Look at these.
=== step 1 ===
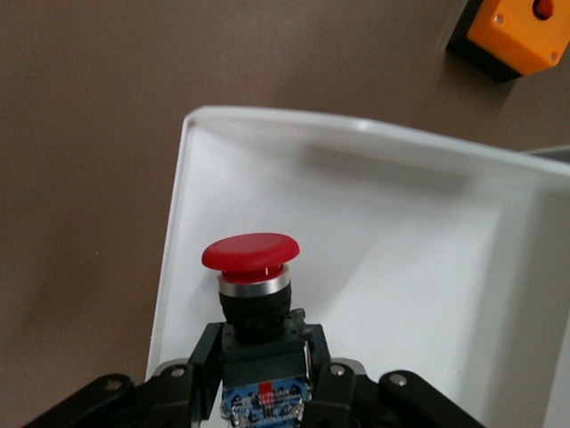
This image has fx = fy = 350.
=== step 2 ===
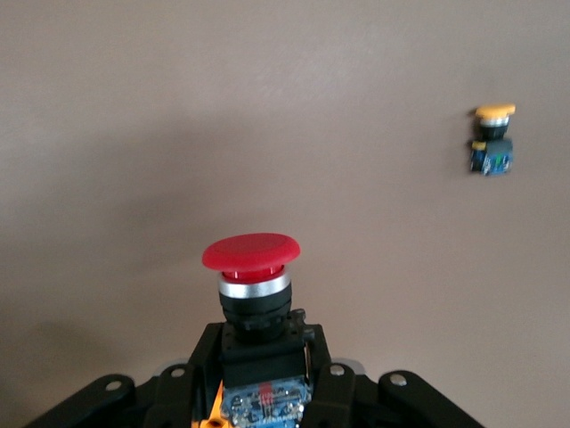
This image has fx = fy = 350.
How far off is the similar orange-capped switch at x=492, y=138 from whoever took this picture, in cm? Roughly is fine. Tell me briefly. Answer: Its depth is about 39 centimeters.
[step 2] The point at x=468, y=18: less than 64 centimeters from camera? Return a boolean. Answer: true
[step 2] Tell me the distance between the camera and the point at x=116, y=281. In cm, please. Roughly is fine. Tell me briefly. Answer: Its depth is about 42 centimeters.
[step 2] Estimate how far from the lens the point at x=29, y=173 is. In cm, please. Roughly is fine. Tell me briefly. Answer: It's 37 centimeters away.
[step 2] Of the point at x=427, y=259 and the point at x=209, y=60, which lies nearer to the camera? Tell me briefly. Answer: The point at x=209, y=60 is nearer the lens.
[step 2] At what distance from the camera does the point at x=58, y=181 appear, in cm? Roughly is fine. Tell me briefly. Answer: It's 38 centimeters away.
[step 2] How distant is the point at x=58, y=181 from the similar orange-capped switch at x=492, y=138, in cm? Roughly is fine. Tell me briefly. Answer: roughly 49 centimeters
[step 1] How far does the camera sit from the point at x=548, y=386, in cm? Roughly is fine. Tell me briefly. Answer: Looks like 19 centimeters.
